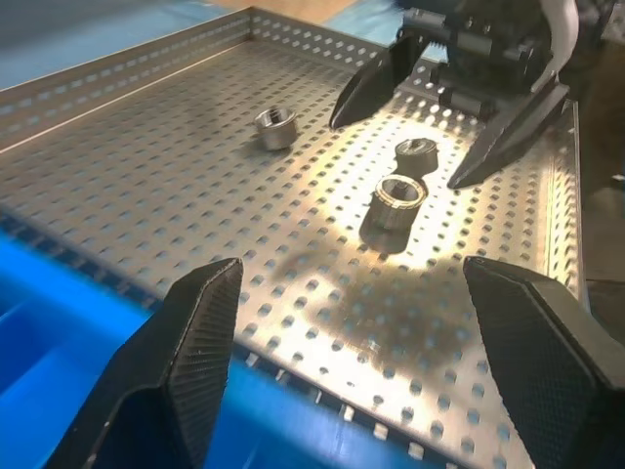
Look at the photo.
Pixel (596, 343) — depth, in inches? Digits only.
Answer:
2.5
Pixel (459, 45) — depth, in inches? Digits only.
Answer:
7.9
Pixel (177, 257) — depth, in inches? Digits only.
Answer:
8.9
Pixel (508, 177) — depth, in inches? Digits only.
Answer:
12.9
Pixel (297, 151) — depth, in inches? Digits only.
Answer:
12.8
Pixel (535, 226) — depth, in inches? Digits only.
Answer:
11.1
